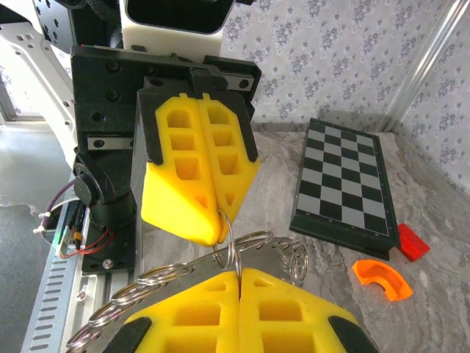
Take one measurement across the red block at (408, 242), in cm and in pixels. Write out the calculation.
Real size ≈ 3.9 cm
Edge pixels: (400, 251), (416, 235)
Size in pixels = sqrt((416 - 400)^2 + (251 - 235)^2) = 23 px
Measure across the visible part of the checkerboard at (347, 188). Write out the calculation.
Real size ≈ 18.2 cm
Edge pixels: (299, 175), (391, 200)
Size in pixels = sqrt((391 - 299)^2 + (200 - 175)^2) = 95 px
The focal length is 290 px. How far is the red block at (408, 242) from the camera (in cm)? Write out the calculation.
Distance from the camera = focal length * real size / size in pixels = 290 * 3.9 / 23 = 49.2 cm
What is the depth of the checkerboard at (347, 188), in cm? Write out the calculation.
Distance from the camera = focal length * real size / size in pixels = 290 * 18.2 / 95 = 55.6 cm
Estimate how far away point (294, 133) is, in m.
0.759
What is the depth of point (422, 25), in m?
0.700
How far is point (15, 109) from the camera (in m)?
0.626
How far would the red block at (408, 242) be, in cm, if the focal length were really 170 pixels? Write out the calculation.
Distance from the camera = focal length * real size / size in pixels = 170 * 3.9 / 23 = 28.8 cm
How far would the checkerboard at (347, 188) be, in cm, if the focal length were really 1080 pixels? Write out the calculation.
Distance from the camera = focal length * real size / size in pixels = 1080 * 18.2 / 95 = 206.9 cm
